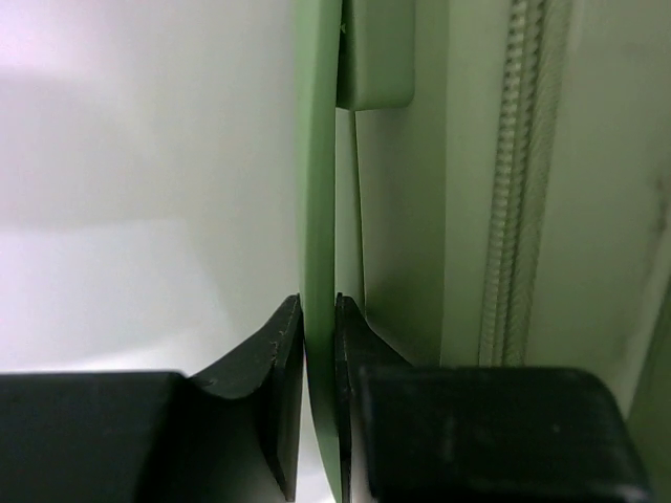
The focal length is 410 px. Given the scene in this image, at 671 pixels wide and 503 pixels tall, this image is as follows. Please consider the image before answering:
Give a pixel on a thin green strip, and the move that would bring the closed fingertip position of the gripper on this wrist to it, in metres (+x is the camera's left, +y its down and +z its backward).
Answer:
(320,210), offset (-0.001, -0.031, 0.030)

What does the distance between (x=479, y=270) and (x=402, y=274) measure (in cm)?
3.2

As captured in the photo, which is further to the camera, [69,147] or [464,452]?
[69,147]

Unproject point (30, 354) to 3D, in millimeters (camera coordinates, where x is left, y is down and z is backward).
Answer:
(118, 39, -155)

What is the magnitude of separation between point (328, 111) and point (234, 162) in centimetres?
6.3

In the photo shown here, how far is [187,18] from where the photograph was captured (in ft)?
0.445

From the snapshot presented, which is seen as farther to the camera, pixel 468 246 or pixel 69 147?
pixel 69 147

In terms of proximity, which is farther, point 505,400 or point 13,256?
point 13,256

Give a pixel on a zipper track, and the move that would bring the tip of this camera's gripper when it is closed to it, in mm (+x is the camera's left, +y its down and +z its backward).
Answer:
(514, 178), offset (-47, -36, 55)

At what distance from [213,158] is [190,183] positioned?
0.013 m

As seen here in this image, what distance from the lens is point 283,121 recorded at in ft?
0.530

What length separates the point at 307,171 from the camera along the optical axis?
0.383ft

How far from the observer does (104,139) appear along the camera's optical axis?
139mm

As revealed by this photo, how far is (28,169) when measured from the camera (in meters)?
0.132

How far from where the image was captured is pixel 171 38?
5.34 inches

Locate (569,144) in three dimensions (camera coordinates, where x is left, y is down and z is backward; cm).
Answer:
(-4.8, -2.3, -8.4)

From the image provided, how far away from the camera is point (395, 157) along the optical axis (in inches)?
5.09

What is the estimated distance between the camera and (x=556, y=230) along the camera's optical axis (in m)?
0.090

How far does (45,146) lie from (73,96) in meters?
0.019
